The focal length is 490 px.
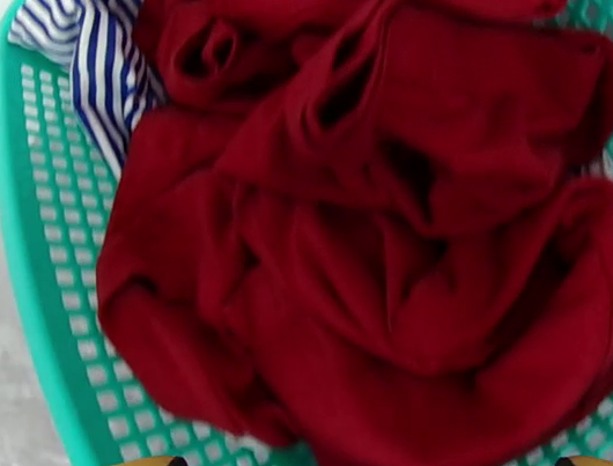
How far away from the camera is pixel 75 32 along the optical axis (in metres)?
0.21

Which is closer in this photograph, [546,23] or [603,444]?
[603,444]

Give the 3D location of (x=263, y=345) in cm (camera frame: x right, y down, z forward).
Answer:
(-1.8, 4.4, 18.9)

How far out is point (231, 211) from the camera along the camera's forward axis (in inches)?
7.65

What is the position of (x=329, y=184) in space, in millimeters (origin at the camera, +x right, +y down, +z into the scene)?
(8, -16, 165)

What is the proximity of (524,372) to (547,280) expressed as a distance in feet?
0.10

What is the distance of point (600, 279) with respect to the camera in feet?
0.42

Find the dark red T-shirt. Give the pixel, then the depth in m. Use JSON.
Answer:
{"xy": [390, 216], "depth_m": 0.162}

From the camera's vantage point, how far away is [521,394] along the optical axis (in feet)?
0.45

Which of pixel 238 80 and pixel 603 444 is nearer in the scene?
pixel 603 444

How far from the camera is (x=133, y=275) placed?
0.607 feet

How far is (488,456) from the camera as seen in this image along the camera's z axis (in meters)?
0.14

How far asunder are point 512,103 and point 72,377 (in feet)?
0.58

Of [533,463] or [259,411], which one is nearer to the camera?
[533,463]

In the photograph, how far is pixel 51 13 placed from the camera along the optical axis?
200mm

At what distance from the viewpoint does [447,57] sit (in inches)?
5.55

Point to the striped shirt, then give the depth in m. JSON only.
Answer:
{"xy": [83, 20], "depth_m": 0.197}

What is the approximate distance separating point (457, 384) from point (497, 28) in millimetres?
122

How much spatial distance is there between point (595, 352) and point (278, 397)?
0.12 m
